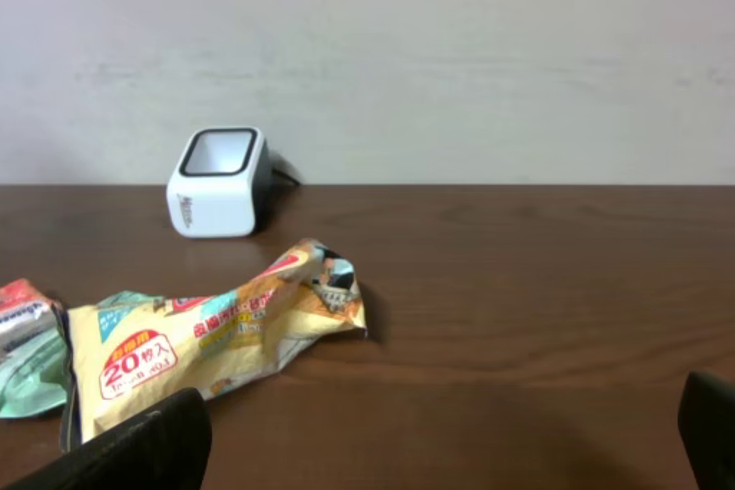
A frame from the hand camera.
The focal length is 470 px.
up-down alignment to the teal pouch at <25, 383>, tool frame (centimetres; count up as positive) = -11.8
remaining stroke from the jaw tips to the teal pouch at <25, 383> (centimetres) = 15.0
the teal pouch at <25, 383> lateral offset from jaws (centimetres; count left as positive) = +25.1
